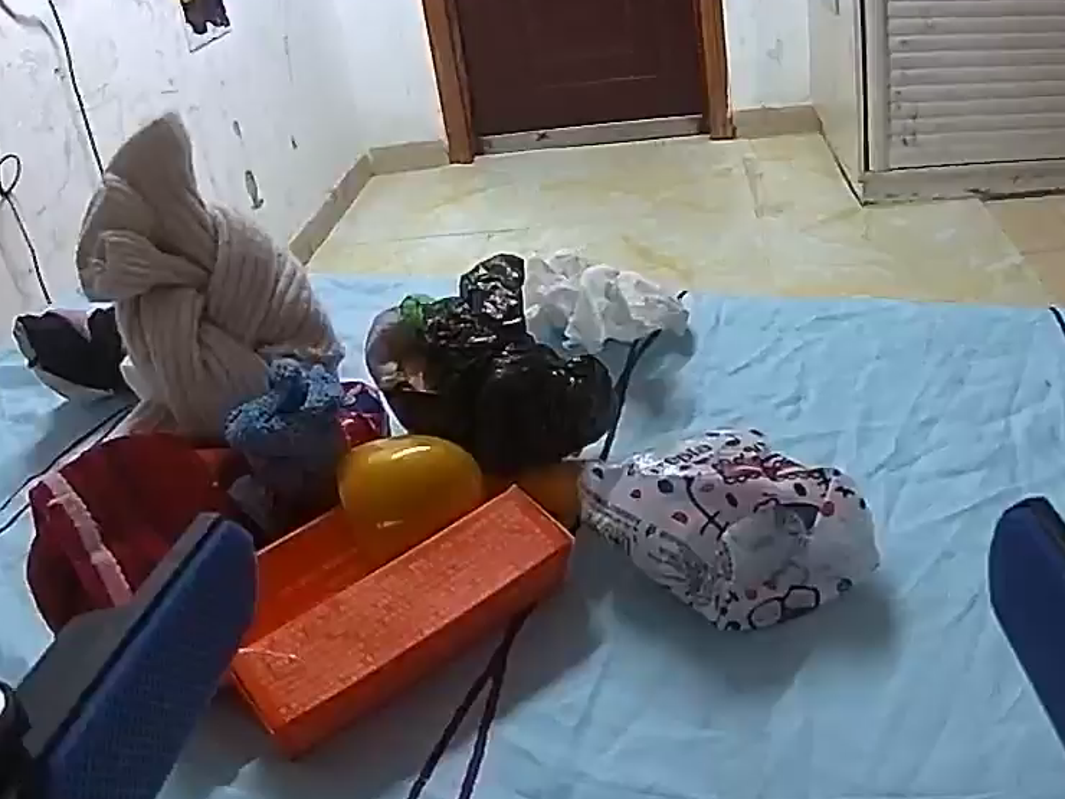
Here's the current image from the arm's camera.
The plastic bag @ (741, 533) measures 6.0 centimeters across.
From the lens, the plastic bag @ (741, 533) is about 20.9 centimeters away.
